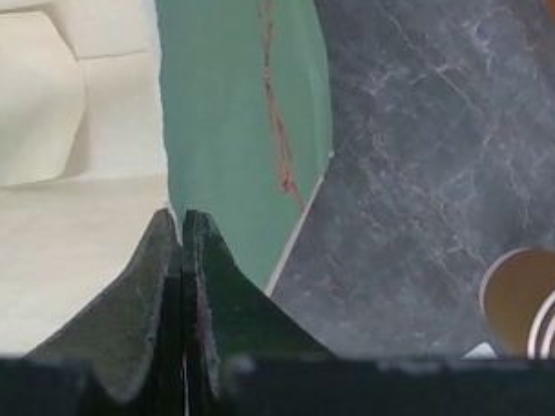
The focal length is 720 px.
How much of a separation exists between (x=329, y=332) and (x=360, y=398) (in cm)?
44.8

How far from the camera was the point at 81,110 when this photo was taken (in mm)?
396

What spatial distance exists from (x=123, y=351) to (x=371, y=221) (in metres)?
0.394

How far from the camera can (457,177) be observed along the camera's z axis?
1.544 feet

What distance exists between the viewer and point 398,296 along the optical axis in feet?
1.572

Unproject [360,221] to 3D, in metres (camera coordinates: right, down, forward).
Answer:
(0.051, 0.008, 0.466)

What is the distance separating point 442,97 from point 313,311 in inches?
6.23

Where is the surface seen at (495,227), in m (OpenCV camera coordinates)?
(0.138, 0.011, 0.481)

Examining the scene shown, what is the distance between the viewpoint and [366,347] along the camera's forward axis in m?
0.482

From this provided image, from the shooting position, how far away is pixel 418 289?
48.0 centimetres

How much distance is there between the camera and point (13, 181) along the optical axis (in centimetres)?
39.5

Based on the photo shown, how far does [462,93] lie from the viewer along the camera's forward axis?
1.512 ft

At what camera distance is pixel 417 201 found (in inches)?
18.48

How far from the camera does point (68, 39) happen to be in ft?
1.252

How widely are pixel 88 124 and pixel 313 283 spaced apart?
0.175 metres

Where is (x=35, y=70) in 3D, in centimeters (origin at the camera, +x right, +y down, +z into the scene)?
(-13.5, -7.6, 38.0)
